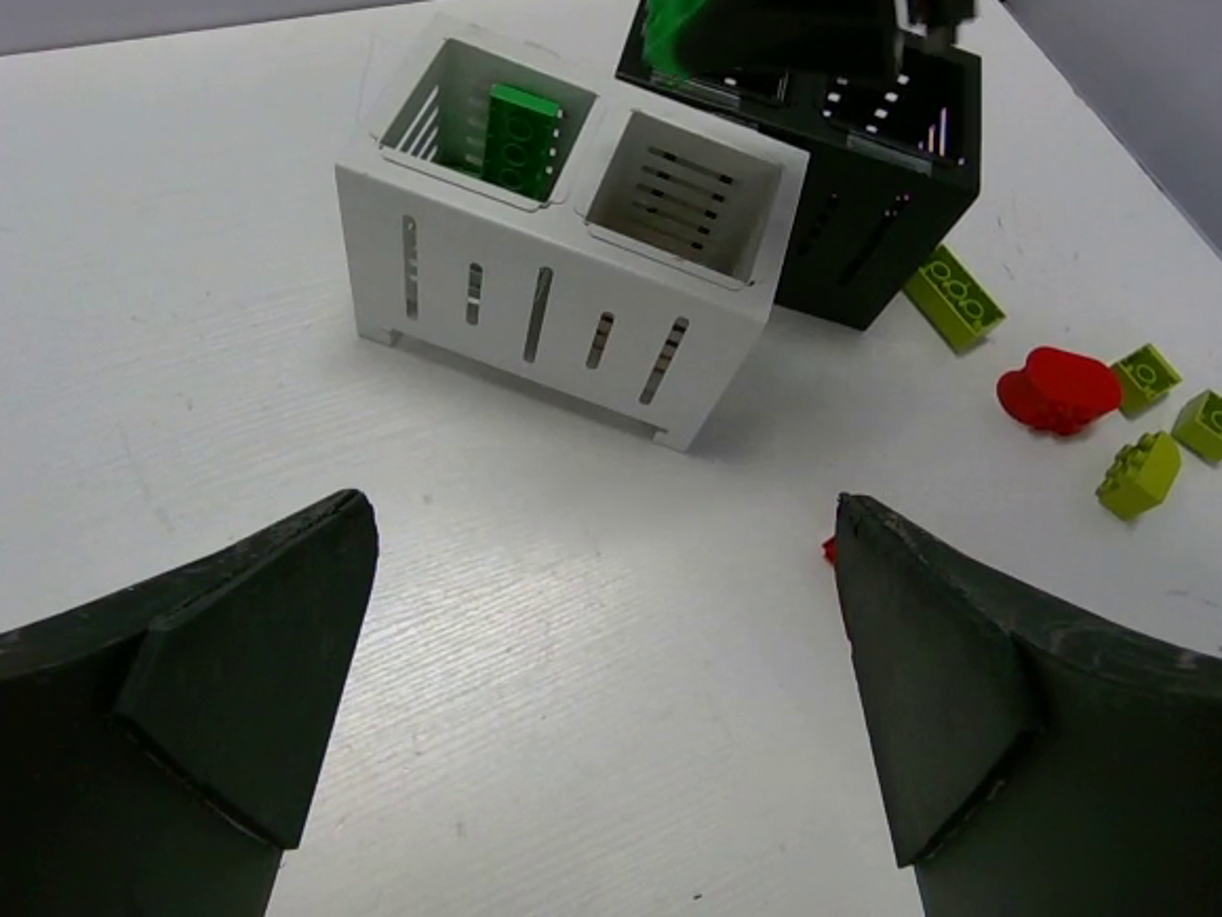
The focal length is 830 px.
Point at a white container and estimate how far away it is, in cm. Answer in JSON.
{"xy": [620, 294], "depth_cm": 35.3}
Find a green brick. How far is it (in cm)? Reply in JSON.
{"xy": [949, 296], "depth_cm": 51.9}
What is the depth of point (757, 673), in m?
0.407
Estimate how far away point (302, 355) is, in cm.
43.4
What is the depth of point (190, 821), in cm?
9.0
